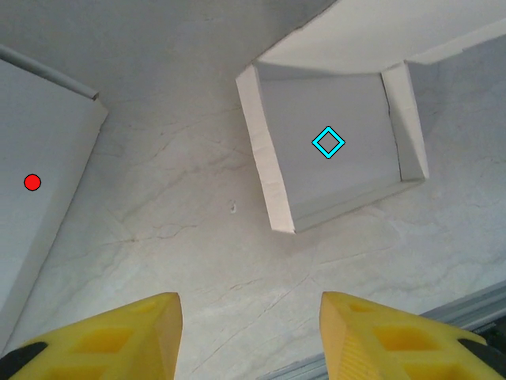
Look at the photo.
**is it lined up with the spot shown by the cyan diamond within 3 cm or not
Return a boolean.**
False

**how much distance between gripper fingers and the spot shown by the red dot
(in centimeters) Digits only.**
17.4

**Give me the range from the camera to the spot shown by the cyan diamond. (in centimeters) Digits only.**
30.4

